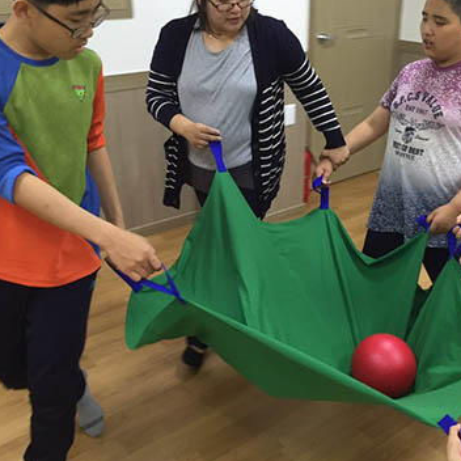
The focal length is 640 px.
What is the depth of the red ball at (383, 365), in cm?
169.3
